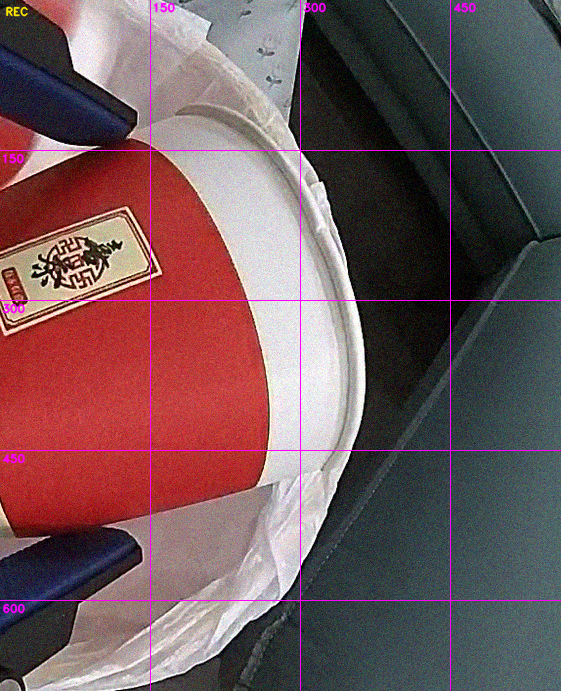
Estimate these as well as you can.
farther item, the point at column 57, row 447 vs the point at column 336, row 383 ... point at column 336, row 383
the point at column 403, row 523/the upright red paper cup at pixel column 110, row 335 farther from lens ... point at column 403, row 523
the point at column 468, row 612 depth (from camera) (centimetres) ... 37.9
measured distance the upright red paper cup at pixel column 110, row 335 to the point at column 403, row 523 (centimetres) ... 38.5
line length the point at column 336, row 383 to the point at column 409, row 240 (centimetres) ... 106.5
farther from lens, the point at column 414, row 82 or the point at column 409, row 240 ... point at column 409, row 240
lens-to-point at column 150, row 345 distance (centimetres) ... 9.1
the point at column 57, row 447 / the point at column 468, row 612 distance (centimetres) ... 37.6
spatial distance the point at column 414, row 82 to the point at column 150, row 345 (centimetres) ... 82.5
